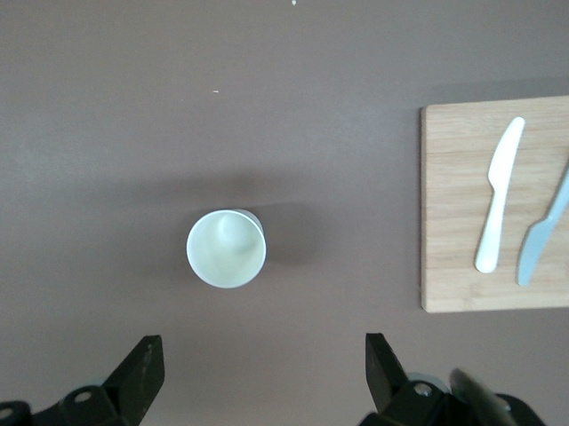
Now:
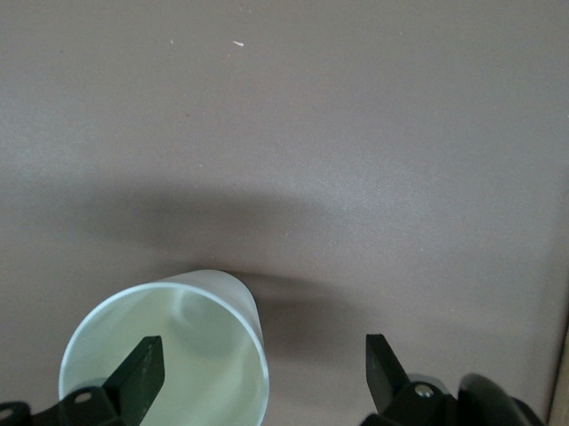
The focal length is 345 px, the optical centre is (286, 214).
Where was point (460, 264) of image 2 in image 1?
[357, 176]
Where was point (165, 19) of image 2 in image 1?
[174, 88]
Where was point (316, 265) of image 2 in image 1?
[284, 195]
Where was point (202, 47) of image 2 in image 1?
[197, 98]
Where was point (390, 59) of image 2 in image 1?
[295, 78]
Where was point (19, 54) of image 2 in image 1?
[109, 127]
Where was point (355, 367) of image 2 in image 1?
[316, 240]
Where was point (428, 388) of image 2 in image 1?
on the gripper
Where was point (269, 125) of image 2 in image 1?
[242, 130]
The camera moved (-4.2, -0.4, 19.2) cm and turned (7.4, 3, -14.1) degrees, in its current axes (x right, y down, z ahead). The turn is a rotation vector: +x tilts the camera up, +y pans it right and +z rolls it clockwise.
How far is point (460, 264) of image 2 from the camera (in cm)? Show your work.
In image 1: (357, 176)
Lens distortion: small
With the camera's turn undone = (357, 176) rotated by (-7.4, -3, 14.1) degrees = (340, 236)
Disparity in x = 340 - 460 = -120 px
Pixels from centre = 340 - 286 = 54 px
Depth = (focal length * move right - pixels from centre * move ahead) / disparity = (345 * (-4.2) - 54 * 19.2) / (-120) = (-1449 - 1036.8) / (-120) = -2485.8 / (-120) = 20.7 cm
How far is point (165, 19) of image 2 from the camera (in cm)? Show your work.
In image 1: (174, 88)
Lens distortion: small
With the camera's turn undone = (174, 88) rotated by (-7.4, -3, 14.1) degrees = (187, 110)
Disparity in y = 110 - 19 = 91 px
Pixels from centre = 110 - 214 = -104 px
Depth = (focal length * move down - pixels from centre * move ahead) / disparity = (345 * (-0.4) - (-104) * 19.2) / 91 = (-138 - (-1996.8)) / 91 = 1858.8 / 91 = 20.4 cm
